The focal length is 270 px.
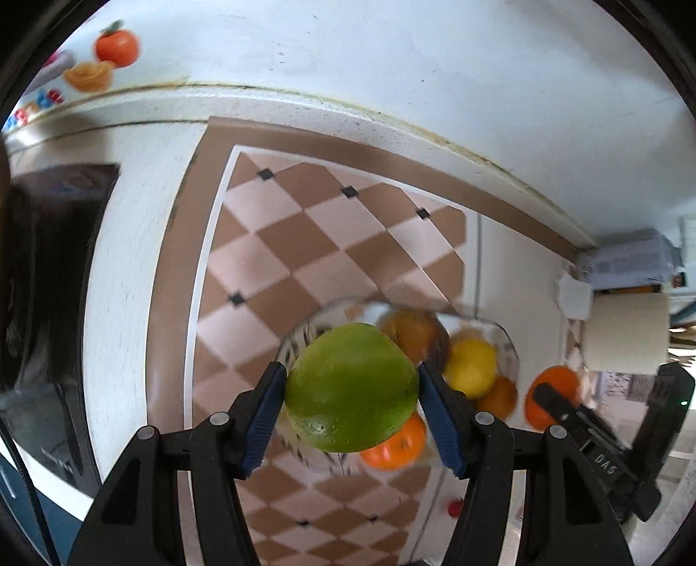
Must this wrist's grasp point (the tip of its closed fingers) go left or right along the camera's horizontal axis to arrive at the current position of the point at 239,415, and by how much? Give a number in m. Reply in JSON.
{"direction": "left", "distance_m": 0.034}

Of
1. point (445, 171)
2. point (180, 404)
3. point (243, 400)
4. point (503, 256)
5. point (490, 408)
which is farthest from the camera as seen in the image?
point (503, 256)

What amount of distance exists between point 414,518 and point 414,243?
1.148 feet

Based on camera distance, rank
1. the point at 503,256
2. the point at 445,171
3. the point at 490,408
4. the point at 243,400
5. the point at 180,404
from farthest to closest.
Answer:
the point at 503,256
the point at 445,171
the point at 490,408
the point at 180,404
the point at 243,400

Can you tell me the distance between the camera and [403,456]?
0.628 feet

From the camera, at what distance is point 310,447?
20.6 centimetres

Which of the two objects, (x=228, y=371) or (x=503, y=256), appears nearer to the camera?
(x=228, y=371)

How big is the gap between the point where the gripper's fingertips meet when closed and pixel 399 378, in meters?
0.04

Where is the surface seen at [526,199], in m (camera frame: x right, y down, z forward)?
(0.241, -0.132, 0.290)

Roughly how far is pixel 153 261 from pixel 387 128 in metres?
0.26

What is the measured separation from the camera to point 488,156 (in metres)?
0.24

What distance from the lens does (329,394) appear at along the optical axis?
92mm

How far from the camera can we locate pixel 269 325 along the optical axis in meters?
0.22

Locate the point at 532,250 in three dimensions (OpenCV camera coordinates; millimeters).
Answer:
(274, -68, 328)

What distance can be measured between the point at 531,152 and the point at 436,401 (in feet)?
0.94

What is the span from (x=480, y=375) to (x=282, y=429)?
0.586 ft

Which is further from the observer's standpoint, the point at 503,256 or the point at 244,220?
the point at 503,256

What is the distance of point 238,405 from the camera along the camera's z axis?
0.08 meters

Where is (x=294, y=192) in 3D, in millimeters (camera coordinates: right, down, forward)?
(-52, -98, 235)

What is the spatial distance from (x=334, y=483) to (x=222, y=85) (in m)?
0.42

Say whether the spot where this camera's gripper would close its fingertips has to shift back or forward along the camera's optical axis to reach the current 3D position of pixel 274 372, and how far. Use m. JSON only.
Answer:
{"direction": "back", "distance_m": 0.032}

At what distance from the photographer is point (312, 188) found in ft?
0.79

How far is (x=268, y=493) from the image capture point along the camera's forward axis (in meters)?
0.21

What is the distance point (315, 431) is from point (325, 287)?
15.7 centimetres

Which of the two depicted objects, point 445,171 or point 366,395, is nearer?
point 366,395

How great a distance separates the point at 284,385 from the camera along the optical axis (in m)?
0.10

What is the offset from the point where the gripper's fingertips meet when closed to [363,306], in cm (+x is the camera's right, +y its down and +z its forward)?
(1.1, -2.5, 9.2)
